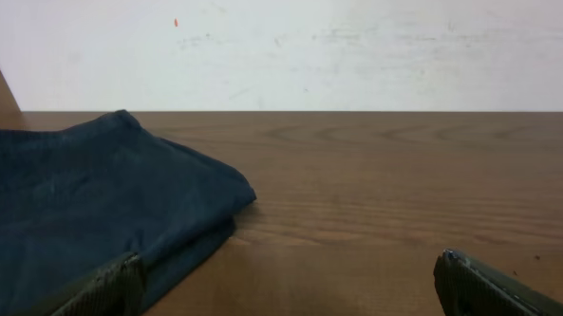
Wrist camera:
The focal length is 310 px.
Prompt: I need the actual distance from pixel (197,200) to the white wall at (299,44), not the on-screen one. (Unit: cm)
Response: 39.2

Prompt: How far would I have to move to get from pixel (261,279) to pixel (65,105) in a straight line? (Unit: cm)
Response: 59.6

Prompt: What's the distance between pixel (440,269) and pixel (187,195)? (Unit: cm)
Response: 22.2

Prompt: Pixel (13,301) and pixel (429,154): distance? (Unit: cm)
Response: 48.9

